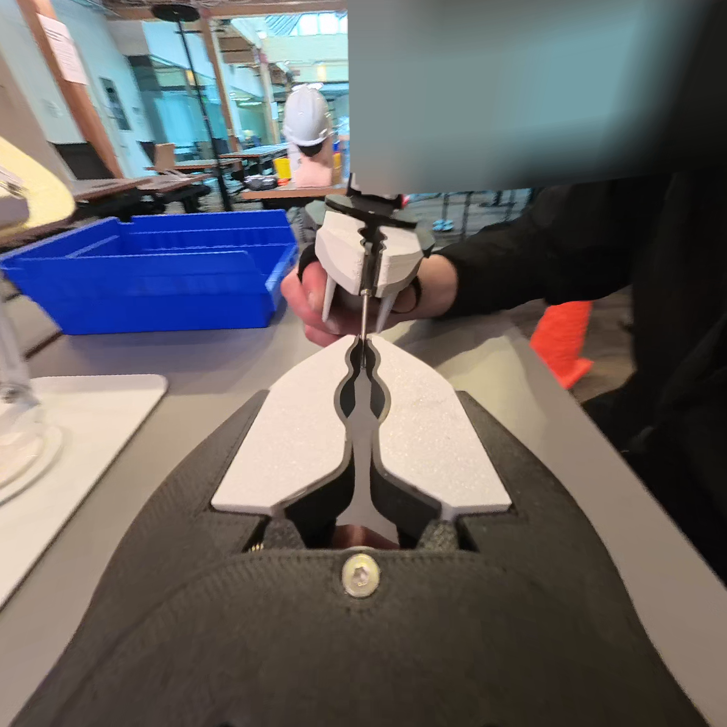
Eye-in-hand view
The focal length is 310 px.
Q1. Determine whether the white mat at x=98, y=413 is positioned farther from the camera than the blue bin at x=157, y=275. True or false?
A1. false

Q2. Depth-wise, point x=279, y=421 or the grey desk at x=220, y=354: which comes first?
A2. point x=279, y=421

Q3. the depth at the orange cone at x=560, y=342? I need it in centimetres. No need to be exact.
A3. about 139 cm

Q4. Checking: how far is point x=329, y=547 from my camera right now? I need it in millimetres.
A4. about 182 mm

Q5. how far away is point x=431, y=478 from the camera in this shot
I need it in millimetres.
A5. about 69 mm

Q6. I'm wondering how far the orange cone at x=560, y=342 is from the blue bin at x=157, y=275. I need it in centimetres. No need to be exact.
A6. about 154 cm

